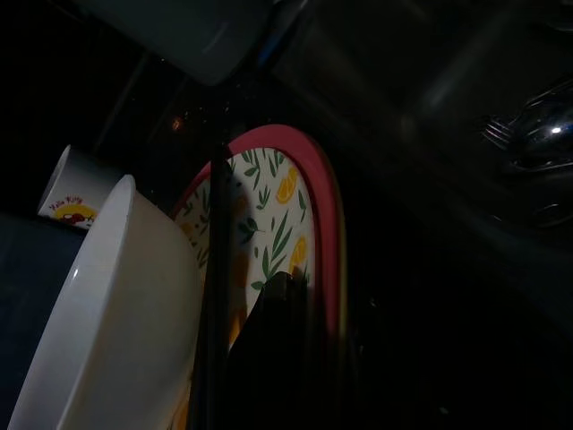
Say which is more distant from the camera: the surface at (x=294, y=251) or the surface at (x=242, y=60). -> the surface at (x=242, y=60)
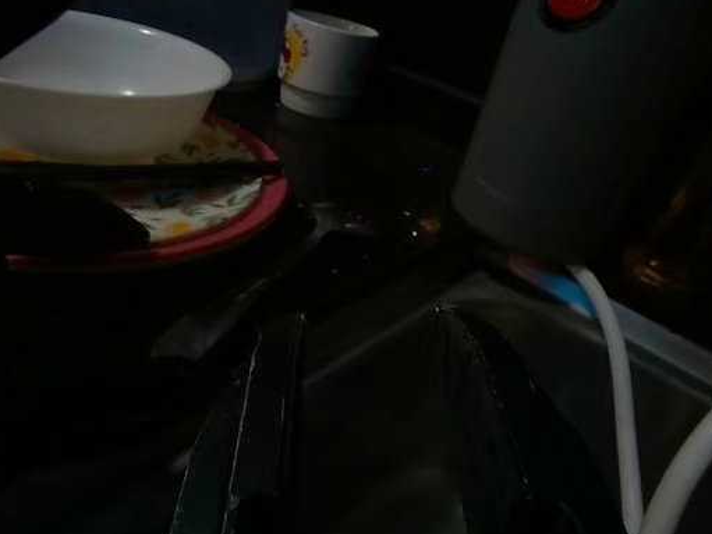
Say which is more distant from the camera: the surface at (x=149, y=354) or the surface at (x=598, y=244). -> the surface at (x=598, y=244)
